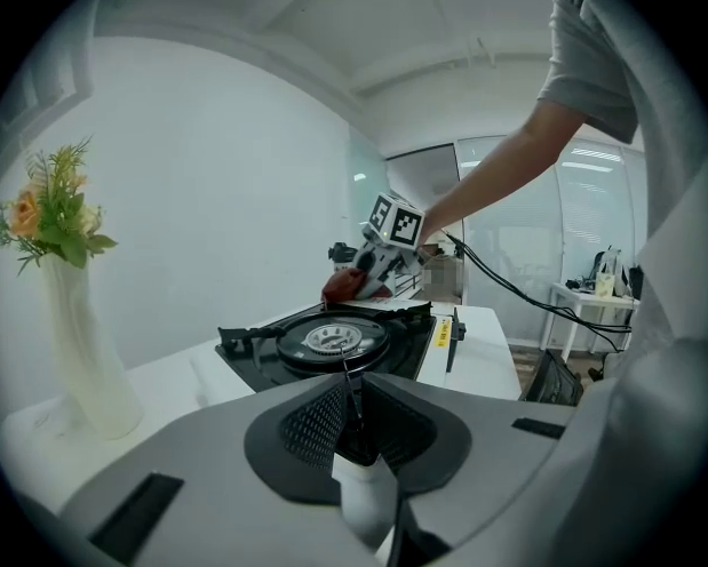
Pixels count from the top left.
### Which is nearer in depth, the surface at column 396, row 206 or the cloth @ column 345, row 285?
the surface at column 396, row 206

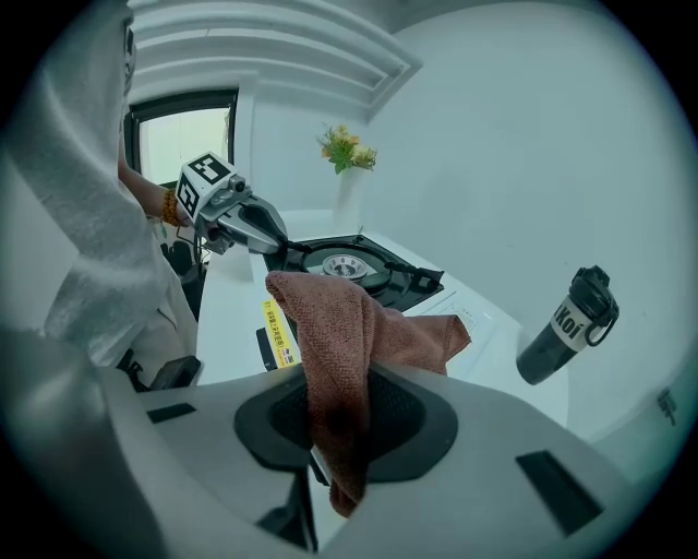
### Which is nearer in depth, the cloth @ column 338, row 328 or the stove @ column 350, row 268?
the cloth

